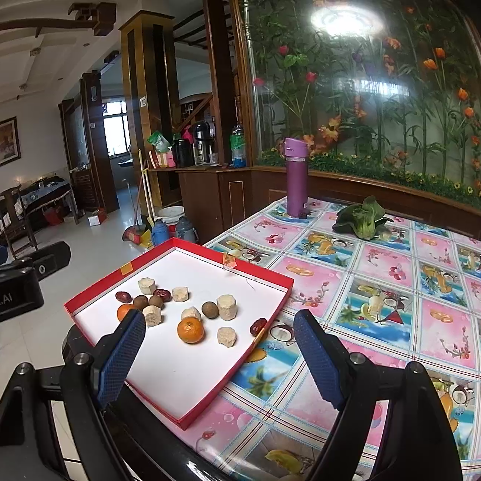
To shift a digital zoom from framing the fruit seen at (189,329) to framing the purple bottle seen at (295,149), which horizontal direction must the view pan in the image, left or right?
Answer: right
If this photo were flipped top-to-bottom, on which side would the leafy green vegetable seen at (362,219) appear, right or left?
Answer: right
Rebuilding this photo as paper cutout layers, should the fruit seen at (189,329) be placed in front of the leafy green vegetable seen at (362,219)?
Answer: yes
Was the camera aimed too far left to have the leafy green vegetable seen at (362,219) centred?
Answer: yes
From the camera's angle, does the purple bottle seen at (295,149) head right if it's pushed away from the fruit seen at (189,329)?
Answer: yes
